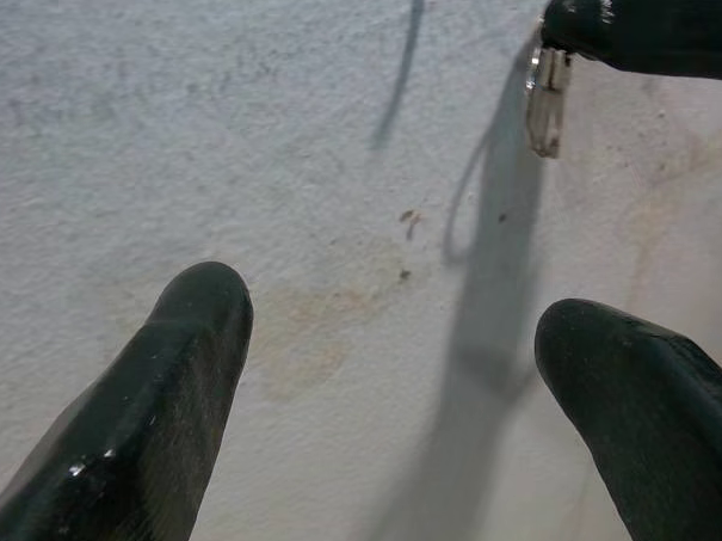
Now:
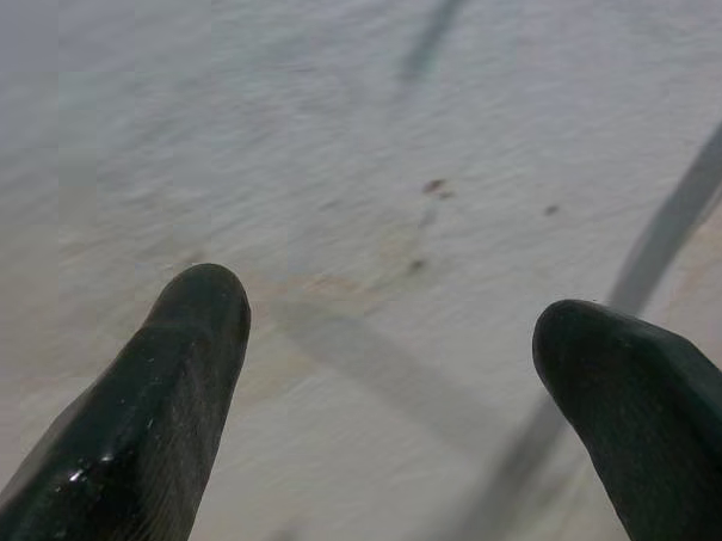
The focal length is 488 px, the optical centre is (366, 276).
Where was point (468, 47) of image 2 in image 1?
[414, 118]
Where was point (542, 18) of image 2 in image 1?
[465, 88]
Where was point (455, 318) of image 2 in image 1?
[443, 311]
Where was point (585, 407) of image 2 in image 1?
on the gripper
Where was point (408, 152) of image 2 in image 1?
[383, 195]
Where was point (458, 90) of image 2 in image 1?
[412, 147]
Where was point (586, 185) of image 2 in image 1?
[529, 194]
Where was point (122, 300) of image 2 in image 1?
hidden
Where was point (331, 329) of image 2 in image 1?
[346, 332]
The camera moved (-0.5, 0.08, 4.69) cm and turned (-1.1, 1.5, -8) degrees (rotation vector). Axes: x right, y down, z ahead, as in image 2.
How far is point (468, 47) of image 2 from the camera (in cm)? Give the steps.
Same point in image 1: (414, 118)
Lens distortion: small
Without the rotation = (414, 118) rotated by (1.1, -1.5, 8) degrees = (424, 115)
Parallax in y = 115 − 47 = 68 px
Pixels from centre = 115 − 276 = -161 px
Depth = (focal length × move down − pixels from centre × move ahead) ÷ parallax = (488 × 0.08 − (-161) × 4.69) ÷ 68 = (39.04 − (-755.09)) ÷ 68 = 794.13 ÷ 68 = 11.7 cm
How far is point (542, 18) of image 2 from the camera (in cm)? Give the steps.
Same point in image 1: (465, 88)
Lens distortion: small
Without the rotation = (465, 88) rotated by (1.1, -1.5, 8) degrees = (478, 93)
Parallax in y = 93 − 18 = 75 px
Pixels from centre = 93 − 276 = -183 px
Depth = (focal length × move down − pixels from centre × move ahead) ÷ parallax = (488 × 0.08 − (-183) × 4.69) ÷ 75 = (39.04 − (-858.27)) ÷ 75 = 897.31 ÷ 75 = 12.0 cm
